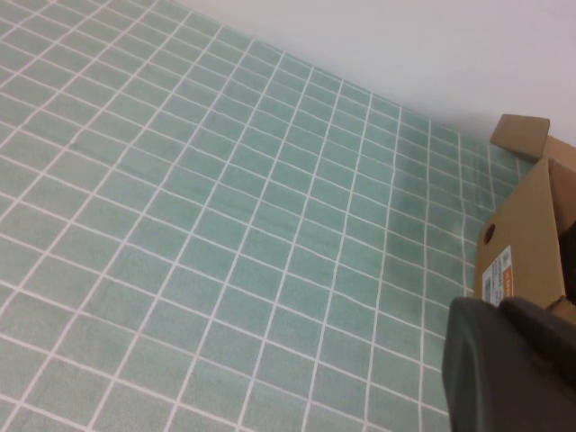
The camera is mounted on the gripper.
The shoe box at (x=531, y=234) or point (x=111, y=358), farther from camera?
the shoe box at (x=531, y=234)
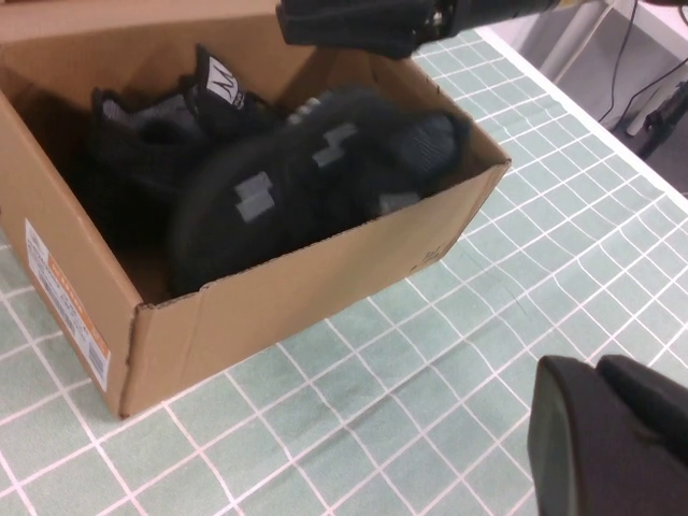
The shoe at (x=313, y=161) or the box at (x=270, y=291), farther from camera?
the shoe
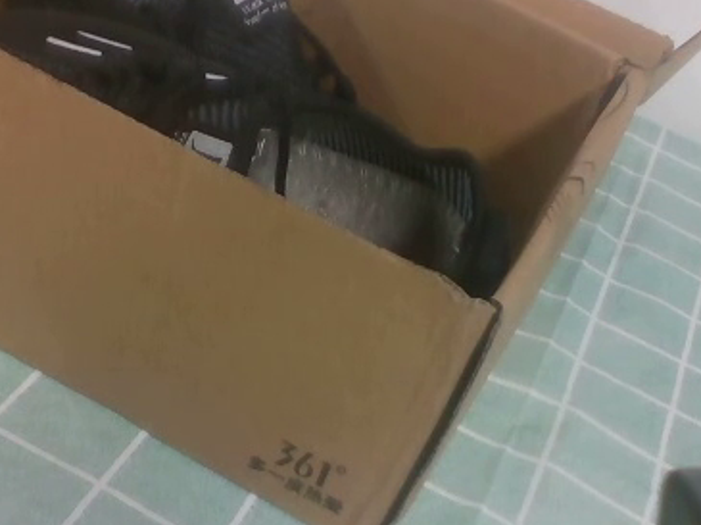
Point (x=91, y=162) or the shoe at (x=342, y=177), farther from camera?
the shoe at (x=342, y=177)
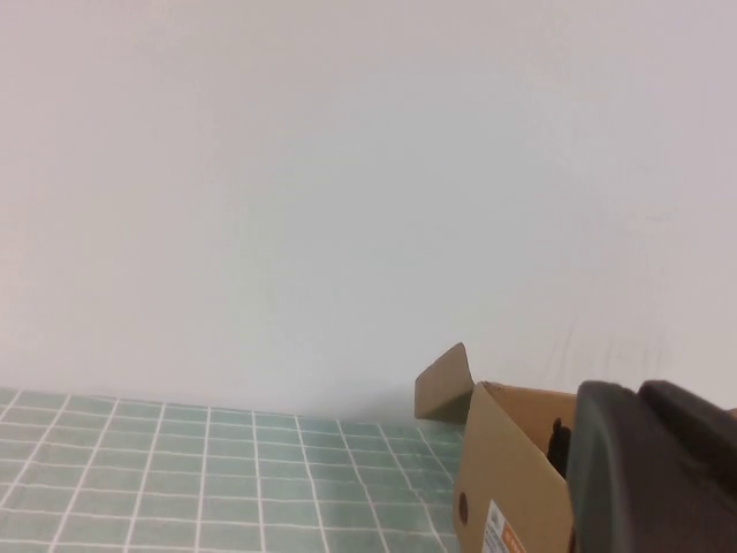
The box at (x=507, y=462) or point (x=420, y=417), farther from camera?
point (x=420, y=417)
